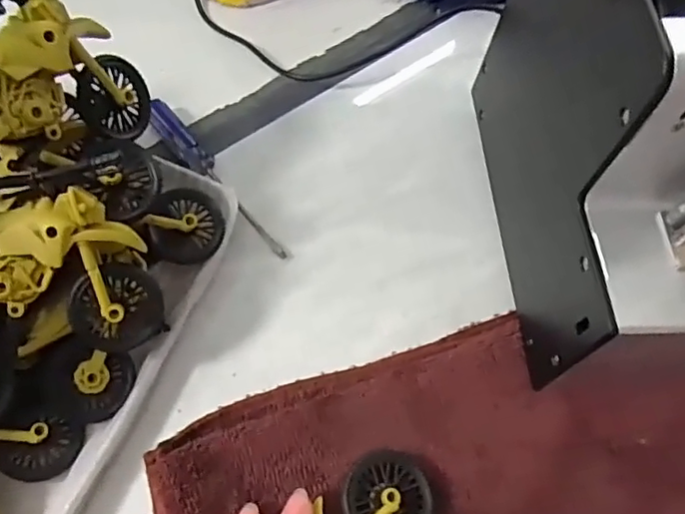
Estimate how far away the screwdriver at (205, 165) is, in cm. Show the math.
Edges: (151, 102), (283, 259)
Physical size across the view ≈ 11.0 cm
Size in pixels = √((283 − 151)² + (259 − 102)²) = 205 px
Focal length ≈ 600 px
Distance from the camera = focal length × physical size ÷ size in pixels = 600 × 11.0 ÷ 205 = 32.2 cm
